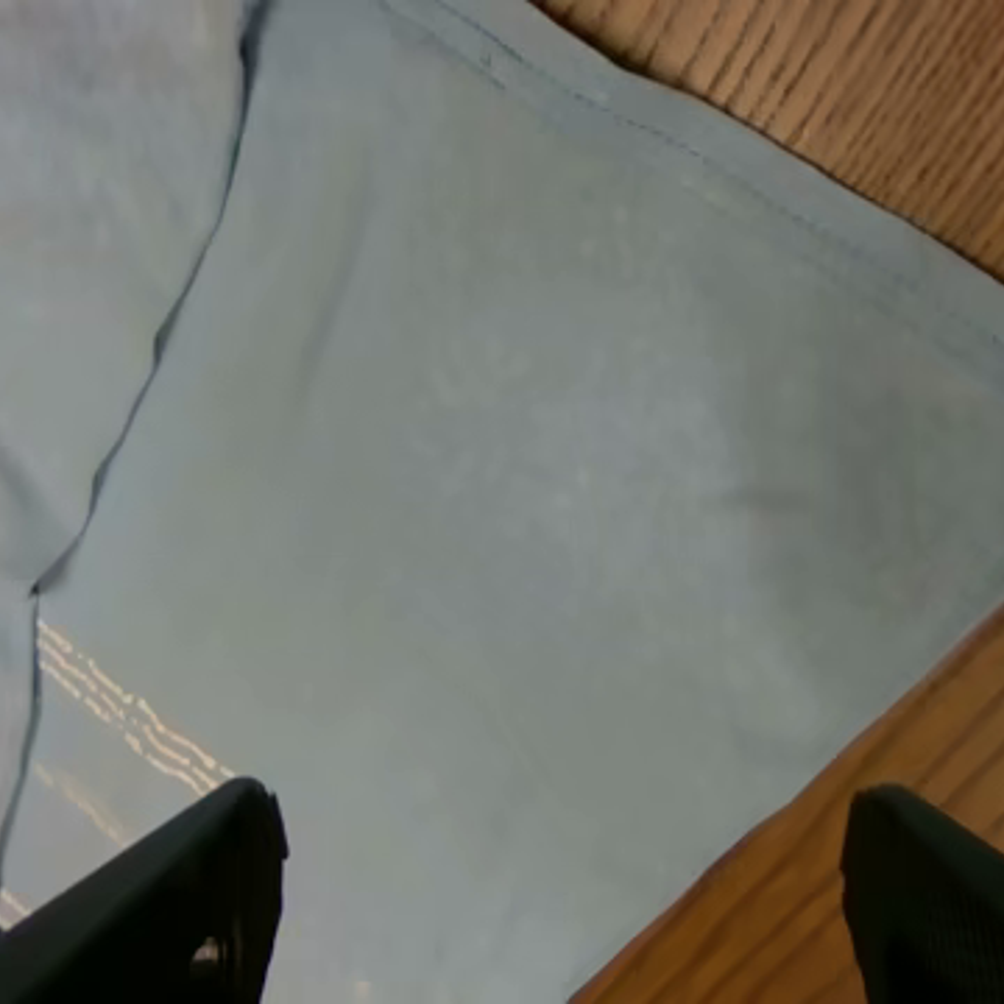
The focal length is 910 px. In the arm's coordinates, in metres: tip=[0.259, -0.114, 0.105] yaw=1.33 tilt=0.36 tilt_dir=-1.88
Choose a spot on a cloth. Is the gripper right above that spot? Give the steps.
Cloth: pixel (609, 450)
Going straight down, the gripper lands at: (751, 462)
Error right in the picture ≈ -0.033 m
Error up in the picture ≈ -0.002 m
Picture right, in the arm's axes = (cos(yaw), sin(yaw)) = (cos(1.33), sin(1.33)) = (0.238, 0.971)
Picture up, in the arm's axes = (-sin(yaw), cos(yaw)) = (-0.971, 0.238)
Move = error right · picture right + error up · picture up = -0.033 · (0.238, 0.971) + (-0.002) · (-0.971, 0.238) = (-0.006, -0.033) m
Target = tip + move = (0.259, -0.114) + (-0.006, -0.033) = (0.253, -0.147) m
Length of the move = √((-0.006)² + (-0.033)²) = 0.034 m
Lined up (within 0.02 m)? 0.034 ≥ 0.02, so no
